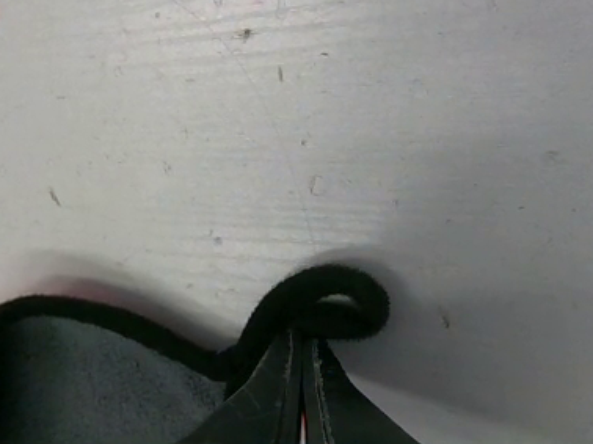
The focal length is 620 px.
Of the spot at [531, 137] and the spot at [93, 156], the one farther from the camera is the spot at [93, 156].
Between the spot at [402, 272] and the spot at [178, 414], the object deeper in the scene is the spot at [178, 414].
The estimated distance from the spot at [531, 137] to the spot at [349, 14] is 1.6 in.
